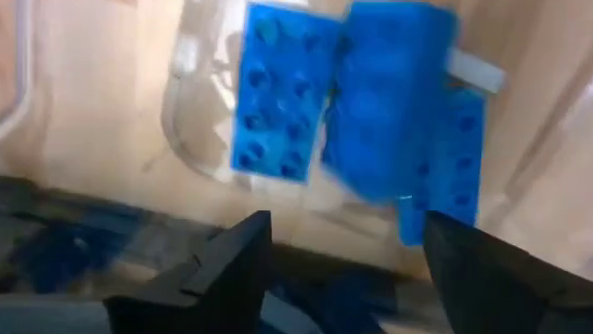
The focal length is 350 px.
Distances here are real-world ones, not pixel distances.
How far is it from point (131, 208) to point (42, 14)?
9.9 centimetres

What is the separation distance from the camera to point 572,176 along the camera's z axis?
0.515ft

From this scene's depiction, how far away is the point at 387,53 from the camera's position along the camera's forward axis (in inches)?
4.34

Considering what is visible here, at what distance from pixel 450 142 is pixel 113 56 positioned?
0.474 feet

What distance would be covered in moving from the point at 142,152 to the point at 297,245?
0.095 metres

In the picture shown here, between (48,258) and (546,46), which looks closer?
(546,46)

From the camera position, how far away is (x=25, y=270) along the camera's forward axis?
16.0 cm

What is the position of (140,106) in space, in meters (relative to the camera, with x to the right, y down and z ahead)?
(-0.072, -0.028, 0.165)

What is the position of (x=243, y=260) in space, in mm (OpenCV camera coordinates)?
(-12, 22, 81)

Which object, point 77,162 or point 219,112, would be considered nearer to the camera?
point 219,112

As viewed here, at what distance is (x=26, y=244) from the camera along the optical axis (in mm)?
162

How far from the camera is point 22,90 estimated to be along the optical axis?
6.58 inches

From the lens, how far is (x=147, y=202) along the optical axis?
19.3 cm

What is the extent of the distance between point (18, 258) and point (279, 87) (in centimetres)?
13.9

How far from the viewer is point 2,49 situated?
158 millimetres

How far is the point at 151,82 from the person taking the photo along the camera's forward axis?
6.23 inches

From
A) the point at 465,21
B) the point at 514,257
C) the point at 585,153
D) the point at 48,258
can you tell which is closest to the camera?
the point at 514,257
